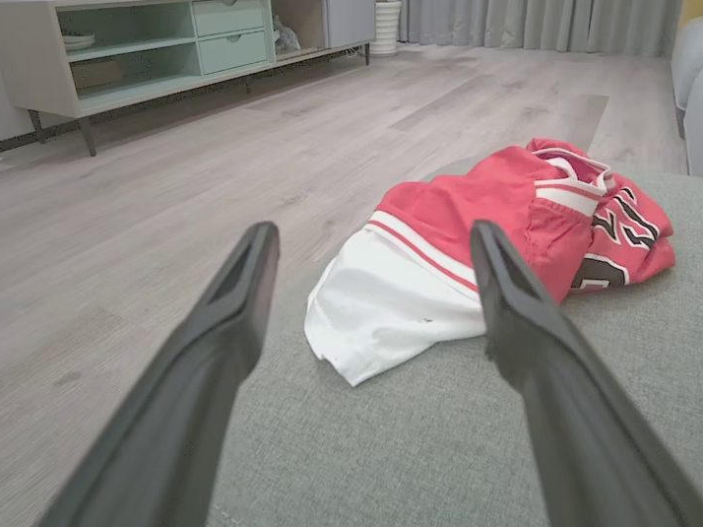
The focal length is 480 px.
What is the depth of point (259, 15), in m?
2.190
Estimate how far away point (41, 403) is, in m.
0.716
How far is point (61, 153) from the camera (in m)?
1.743
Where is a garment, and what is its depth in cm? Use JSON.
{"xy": [393, 301], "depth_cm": 28.7}
